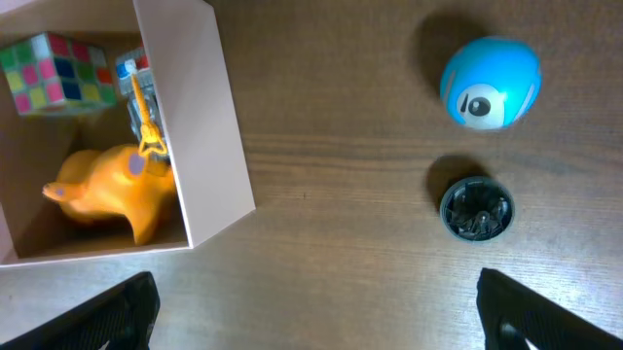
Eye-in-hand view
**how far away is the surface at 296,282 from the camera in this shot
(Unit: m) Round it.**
That's 0.31 m.

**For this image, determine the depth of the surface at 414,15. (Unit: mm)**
Maybe 246 mm.

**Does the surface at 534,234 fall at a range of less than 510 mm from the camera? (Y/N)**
Y

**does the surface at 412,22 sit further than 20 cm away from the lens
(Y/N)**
Y

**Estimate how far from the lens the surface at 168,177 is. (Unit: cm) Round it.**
Approximately 26 cm.

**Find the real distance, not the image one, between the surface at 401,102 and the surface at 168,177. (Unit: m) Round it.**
Around 0.20 m, point to point.

